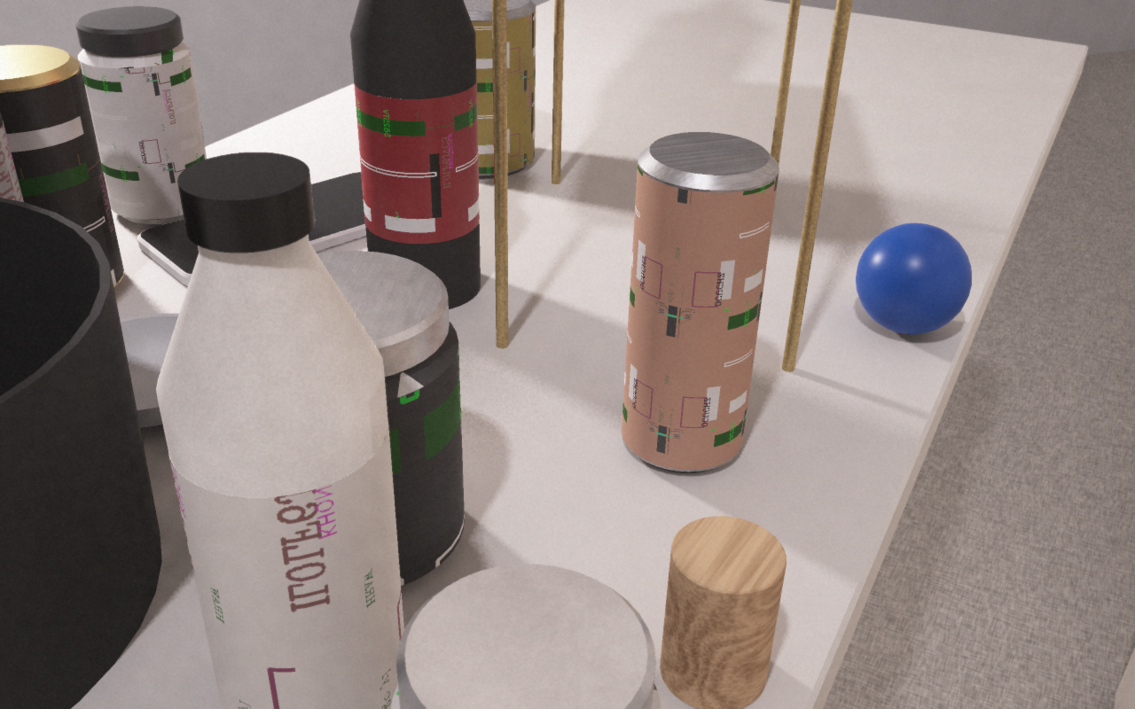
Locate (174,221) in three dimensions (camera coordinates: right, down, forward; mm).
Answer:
(-238, -81, 655)

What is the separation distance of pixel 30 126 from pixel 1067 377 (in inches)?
76.09

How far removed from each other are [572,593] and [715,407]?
0.191 meters

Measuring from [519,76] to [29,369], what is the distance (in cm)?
37.0

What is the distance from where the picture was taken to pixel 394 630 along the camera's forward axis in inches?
12.61

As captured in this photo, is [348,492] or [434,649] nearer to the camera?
[434,649]

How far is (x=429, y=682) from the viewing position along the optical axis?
0.233 meters

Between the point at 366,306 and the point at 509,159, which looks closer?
the point at 366,306

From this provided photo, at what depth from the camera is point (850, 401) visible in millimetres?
506

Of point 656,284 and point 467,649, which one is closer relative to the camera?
point 467,649

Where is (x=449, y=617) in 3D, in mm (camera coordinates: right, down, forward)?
(-27, 61, 250)

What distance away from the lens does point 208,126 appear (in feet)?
9.026

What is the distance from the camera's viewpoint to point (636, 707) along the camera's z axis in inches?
9.07

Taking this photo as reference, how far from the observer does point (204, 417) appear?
10.19 inches

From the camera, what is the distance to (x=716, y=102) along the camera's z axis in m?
0.876

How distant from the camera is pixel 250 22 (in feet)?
8.759

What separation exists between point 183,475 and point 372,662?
8.2cm
